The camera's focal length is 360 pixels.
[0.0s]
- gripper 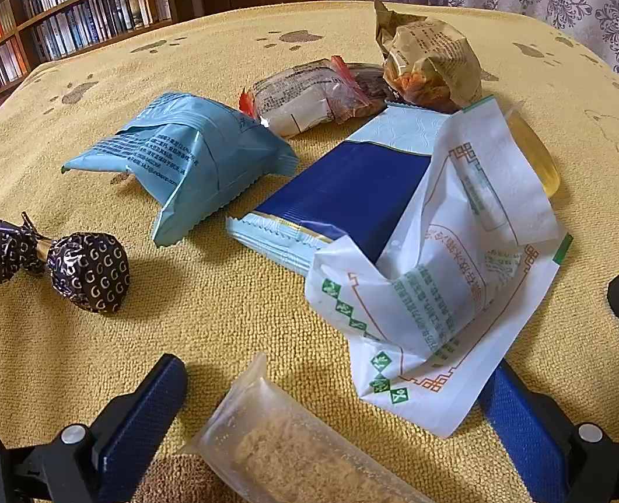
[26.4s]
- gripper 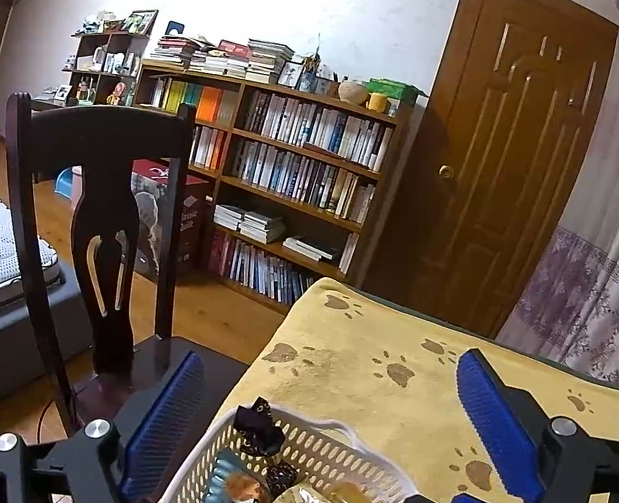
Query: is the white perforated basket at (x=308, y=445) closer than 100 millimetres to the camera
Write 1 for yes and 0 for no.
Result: 0
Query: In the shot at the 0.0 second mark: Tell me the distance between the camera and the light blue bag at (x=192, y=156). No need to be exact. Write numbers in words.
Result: One hundred twenty-nine millimetres.
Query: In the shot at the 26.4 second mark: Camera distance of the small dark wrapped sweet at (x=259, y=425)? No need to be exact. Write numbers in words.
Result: Two hundred twenty-four millimetres.
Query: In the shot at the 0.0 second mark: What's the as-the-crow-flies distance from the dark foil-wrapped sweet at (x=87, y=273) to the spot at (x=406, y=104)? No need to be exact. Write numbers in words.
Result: One hundred seventy-four millimetres.
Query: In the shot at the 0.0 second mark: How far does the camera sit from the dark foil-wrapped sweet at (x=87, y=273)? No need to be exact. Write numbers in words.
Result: One hundred fourteen millimetres.
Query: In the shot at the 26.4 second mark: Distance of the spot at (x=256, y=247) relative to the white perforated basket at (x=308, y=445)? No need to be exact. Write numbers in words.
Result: One thousand six hundred eighty millimetres.
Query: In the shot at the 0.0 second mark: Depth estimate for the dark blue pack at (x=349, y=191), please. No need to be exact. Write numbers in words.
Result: One hundred thirty-seven millimetres.
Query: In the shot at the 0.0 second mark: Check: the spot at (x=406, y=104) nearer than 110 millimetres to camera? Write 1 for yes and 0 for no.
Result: 0
